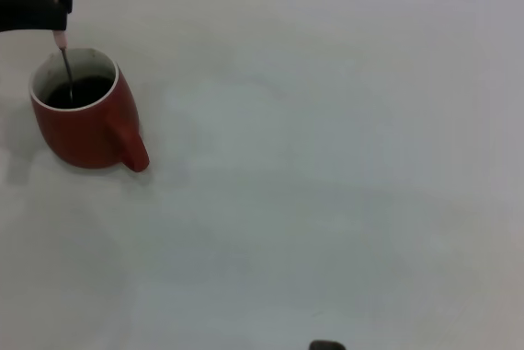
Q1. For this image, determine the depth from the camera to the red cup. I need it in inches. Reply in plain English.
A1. 21.1 inches or so.

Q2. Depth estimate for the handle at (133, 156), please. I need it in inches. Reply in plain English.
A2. Depth: 21.3 inches.

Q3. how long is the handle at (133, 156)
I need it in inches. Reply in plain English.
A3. Around 2.0 inches, longest side.

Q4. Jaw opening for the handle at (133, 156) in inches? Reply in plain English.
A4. I'd put it at 0.9 inches.

